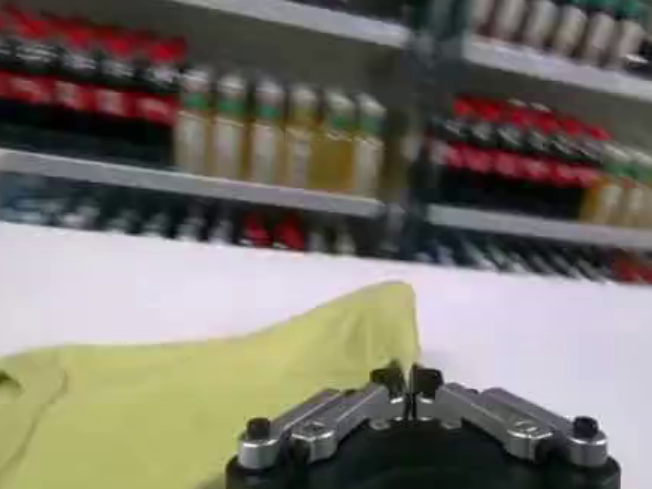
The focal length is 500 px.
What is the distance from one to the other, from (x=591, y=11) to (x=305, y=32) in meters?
0.658

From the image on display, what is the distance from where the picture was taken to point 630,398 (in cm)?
39.1

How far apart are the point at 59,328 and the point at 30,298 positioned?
5.4 centimetres

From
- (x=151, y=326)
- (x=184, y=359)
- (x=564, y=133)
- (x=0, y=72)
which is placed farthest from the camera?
(x=564, y=133)

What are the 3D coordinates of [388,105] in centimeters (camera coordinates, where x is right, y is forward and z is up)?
(13.8, 108.3, 30.5)

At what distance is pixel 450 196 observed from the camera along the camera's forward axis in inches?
44.57

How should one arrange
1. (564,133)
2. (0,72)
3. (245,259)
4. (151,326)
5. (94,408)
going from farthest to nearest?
(564,133)
(0,72)
(245,259)
(151,326)
(94,408)

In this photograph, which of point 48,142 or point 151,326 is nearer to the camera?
point 151,326

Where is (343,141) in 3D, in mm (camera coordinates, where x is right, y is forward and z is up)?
(39, 1066, 221)

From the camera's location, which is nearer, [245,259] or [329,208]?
[245,259]

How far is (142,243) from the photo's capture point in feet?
1.768

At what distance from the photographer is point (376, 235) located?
1085 mm

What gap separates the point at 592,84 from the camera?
41.49 inches

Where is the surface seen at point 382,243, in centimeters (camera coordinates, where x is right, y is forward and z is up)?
(12.2, 105.7, 0.3)

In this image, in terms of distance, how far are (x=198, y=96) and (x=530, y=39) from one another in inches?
28.13

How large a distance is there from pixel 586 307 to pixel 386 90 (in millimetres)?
720

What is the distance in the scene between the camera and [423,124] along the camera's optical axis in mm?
946

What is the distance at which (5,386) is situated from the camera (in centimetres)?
30.9

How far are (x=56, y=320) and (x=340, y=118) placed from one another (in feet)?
2.548

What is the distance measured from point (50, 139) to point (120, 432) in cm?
91.7

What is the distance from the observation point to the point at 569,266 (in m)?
1.286

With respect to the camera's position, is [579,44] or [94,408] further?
[579,44]

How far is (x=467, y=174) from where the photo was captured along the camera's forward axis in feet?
3.646
